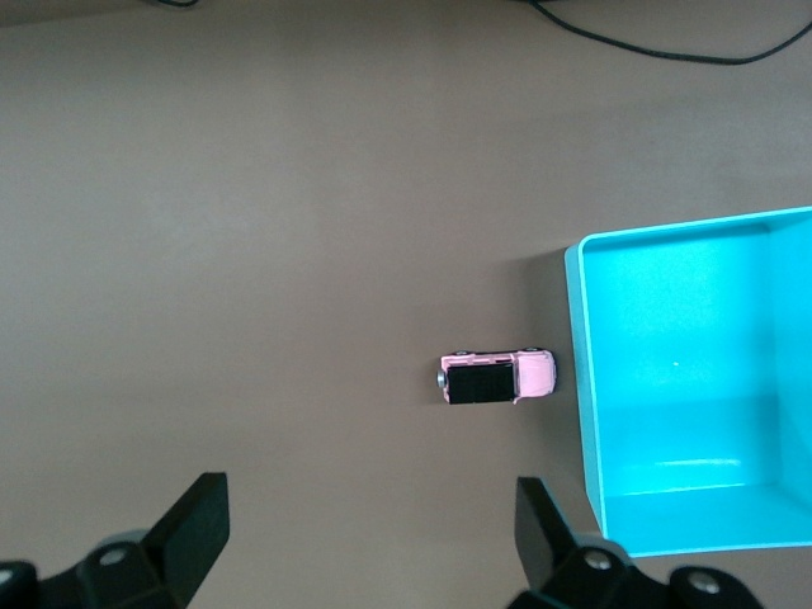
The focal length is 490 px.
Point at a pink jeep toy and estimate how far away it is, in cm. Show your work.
Location: (503, 374)
Edges: (437, 380), (554, 373)
Size in pixels = √((554 − 437)² + (380 − 373)²) = 117 px
Real size ≈ 13.1 cm
Depth = focal length × real size / size in pixels = 490 × 13.1 / 117 = 54.9 cm
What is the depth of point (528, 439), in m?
0.581
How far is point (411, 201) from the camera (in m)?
0.560
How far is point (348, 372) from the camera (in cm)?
58.9
